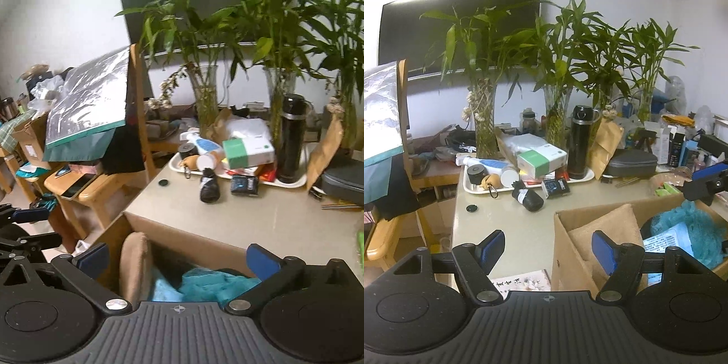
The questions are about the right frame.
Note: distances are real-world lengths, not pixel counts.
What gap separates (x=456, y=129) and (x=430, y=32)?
2.028 ft

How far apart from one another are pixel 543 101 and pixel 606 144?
2.133 feet

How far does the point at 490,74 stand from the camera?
587 millimetres

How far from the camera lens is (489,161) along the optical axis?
0.67 metres

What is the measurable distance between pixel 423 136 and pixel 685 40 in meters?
1.96

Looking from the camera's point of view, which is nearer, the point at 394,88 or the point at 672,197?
the point at 672,197

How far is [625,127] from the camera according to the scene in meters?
0.85

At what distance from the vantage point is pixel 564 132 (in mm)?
736

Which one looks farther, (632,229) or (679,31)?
(679,31)

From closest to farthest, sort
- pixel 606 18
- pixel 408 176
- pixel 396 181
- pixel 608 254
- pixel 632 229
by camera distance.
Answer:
pixel 608 254 < pixel 632 229 < pixel 396 181 < pixel 408 176 < pixel 606 18

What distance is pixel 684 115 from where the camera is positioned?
1281mm

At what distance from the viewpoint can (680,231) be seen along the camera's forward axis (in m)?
0.22

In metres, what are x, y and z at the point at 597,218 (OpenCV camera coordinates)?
(0.065, 0.046, 0.253)

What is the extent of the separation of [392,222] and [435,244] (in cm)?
45.4

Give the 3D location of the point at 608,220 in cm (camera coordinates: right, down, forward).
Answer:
(7.6, 4.7, 24.0)

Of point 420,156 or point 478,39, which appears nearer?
point 478,39

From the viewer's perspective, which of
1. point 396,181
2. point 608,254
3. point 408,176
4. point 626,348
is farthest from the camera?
point 408,176

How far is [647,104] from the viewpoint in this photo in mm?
837

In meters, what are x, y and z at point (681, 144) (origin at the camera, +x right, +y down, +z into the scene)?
(0.568, -0.159, 0.727)

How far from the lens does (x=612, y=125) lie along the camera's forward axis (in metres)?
0.66

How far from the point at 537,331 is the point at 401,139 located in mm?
639

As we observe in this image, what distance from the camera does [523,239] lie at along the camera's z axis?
439 mm

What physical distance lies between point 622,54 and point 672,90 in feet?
2.72
